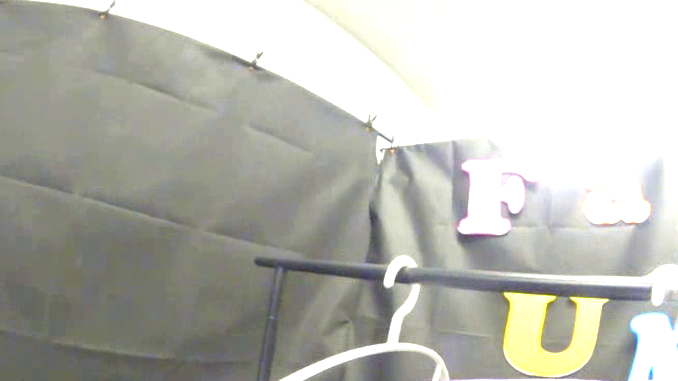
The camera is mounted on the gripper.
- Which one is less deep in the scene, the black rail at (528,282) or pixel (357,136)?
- The black rail at (528,282).
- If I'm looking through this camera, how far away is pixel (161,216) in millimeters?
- 798 millimetres.
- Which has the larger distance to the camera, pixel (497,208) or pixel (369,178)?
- Pixel (369,178).
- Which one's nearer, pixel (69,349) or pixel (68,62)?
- Pixel (69,349).
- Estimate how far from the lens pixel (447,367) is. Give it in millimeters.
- 808 millimetres.
